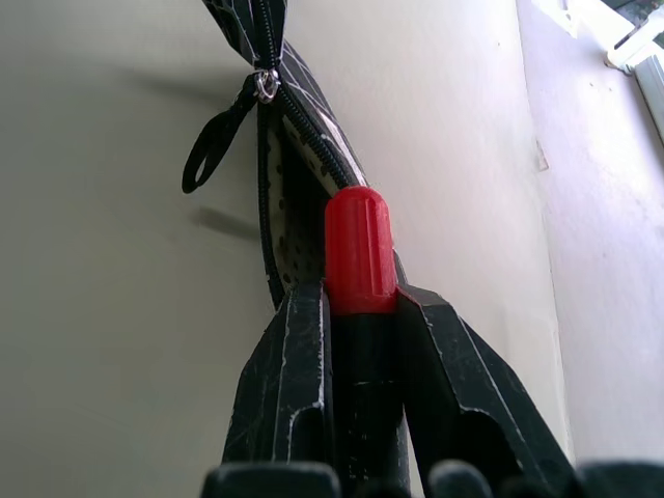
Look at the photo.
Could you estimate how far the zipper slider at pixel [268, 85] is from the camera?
Around 12.5 cm
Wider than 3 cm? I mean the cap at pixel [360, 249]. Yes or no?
No
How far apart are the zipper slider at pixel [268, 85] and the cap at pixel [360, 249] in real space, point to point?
Around 6.5 cm
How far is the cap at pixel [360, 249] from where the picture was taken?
Around 9.3 cm
